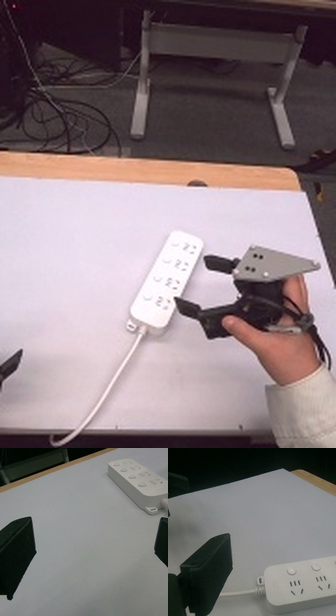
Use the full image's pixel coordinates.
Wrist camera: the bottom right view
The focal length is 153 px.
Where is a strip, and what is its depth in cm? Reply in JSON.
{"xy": [314, 582], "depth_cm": 23.3}
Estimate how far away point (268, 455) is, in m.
1.290
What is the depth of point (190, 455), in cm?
96.0
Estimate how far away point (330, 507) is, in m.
0.442
